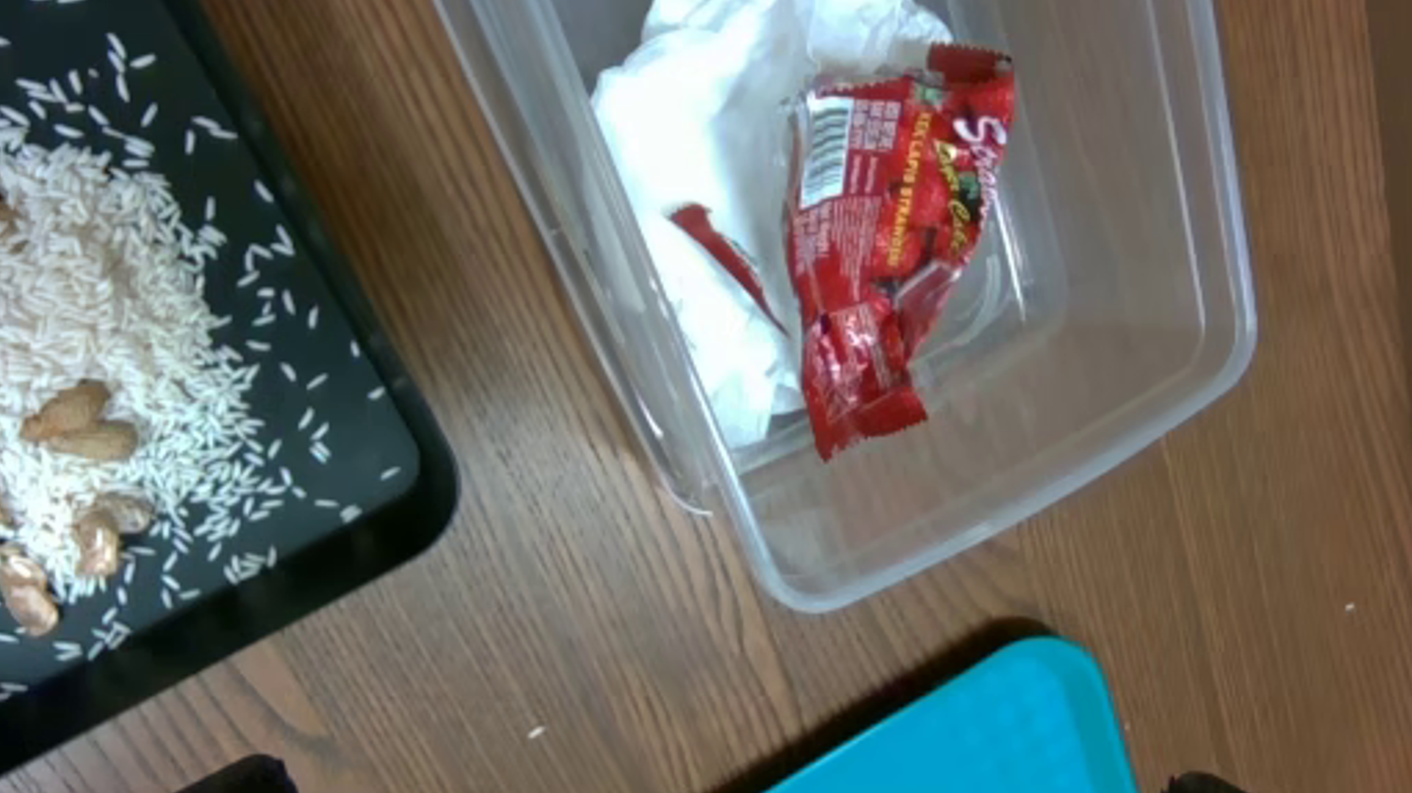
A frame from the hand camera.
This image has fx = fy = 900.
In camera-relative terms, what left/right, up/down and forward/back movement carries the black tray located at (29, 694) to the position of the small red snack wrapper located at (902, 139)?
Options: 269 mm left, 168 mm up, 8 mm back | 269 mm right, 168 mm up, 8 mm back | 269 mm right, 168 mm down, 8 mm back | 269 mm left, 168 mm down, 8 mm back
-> 269 mm right, 168 mm up, 8 mm back
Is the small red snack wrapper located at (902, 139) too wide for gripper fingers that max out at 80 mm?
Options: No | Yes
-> No
